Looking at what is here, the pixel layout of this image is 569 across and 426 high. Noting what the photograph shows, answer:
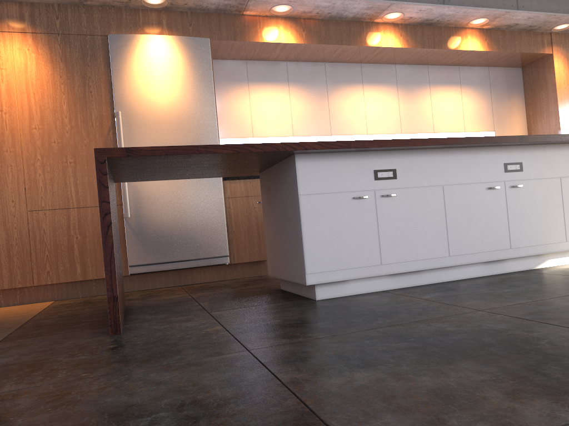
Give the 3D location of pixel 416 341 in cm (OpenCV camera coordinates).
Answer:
(41, 44, 182)

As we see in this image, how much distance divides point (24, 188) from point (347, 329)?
3.57 m

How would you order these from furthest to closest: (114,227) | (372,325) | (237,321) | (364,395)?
(114,227), (237,321), (372,325), (364,395)

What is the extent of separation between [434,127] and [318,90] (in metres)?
1.66

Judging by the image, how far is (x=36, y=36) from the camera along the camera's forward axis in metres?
4.45

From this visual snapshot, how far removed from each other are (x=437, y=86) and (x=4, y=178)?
16.7 feet

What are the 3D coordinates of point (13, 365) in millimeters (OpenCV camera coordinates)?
(-1202, 585, 2024)

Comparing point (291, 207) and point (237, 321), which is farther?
point (291, 207)

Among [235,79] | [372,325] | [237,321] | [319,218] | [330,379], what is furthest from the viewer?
[235,79]

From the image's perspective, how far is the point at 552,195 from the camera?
3636 mm

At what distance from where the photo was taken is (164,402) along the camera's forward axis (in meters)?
1.39

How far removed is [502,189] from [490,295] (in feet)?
3.62

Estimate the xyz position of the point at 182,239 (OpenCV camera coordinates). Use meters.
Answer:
(-1.18, 0.15, 4.74)

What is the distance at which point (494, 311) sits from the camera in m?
2.24

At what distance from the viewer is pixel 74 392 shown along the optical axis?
1.57 metres

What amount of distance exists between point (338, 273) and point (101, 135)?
2856 millimetres

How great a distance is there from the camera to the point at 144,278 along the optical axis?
4.73 m

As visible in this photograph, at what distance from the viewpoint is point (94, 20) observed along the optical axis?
15.2ft

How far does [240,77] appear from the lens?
5.62 m

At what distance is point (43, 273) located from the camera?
173 inches

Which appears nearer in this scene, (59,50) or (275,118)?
(59,50)

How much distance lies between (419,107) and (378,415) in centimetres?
573
